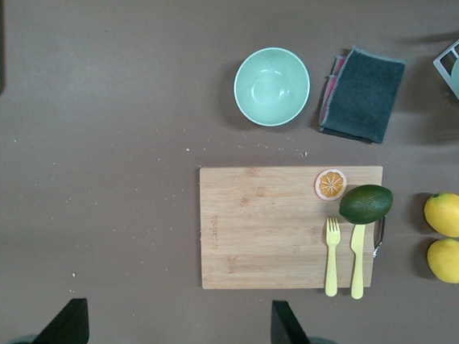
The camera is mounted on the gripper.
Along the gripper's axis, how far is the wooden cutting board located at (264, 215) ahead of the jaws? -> About 0.408 meters.
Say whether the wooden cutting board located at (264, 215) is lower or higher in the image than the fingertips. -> Higher.
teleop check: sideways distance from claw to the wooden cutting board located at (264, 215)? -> Right 0.127 meters.
